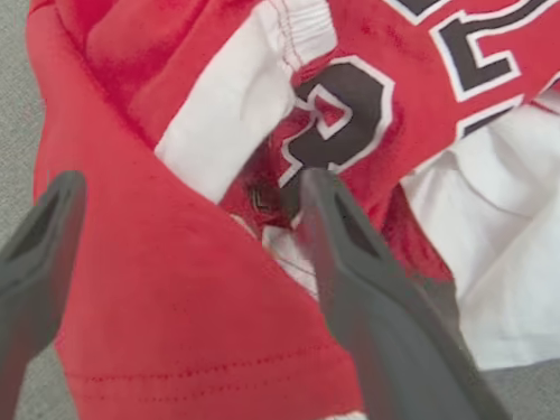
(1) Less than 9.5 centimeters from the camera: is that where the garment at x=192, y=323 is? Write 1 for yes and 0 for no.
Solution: 0
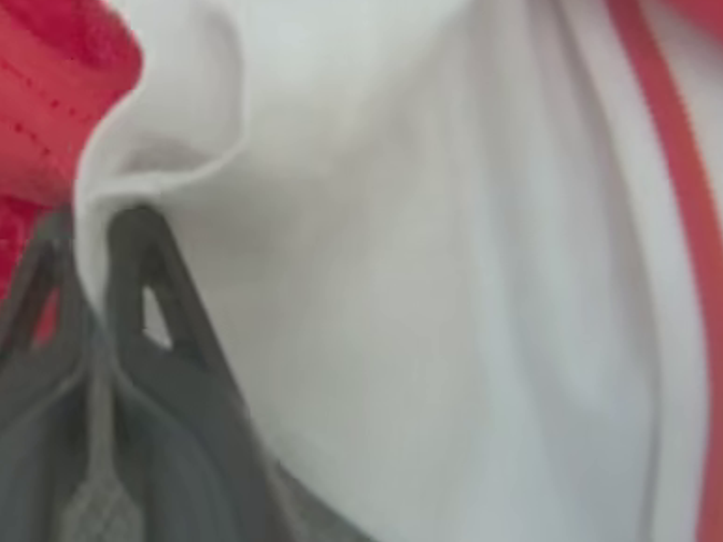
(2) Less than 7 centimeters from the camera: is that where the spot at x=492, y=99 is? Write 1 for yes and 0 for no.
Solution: 0
